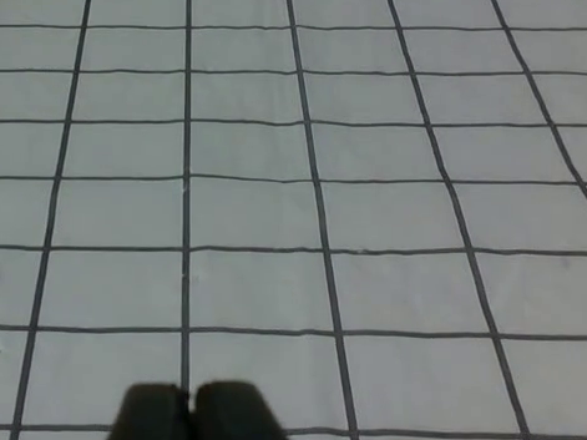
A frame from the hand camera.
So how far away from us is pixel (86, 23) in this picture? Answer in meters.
Around 0.506 m.
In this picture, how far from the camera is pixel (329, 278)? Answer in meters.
Around 0.371 m.
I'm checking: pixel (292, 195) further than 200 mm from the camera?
Yes.
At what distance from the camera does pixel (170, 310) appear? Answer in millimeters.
Around 353 mm.
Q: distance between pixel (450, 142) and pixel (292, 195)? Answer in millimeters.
Around 71 mm.
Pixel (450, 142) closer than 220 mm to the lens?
No.
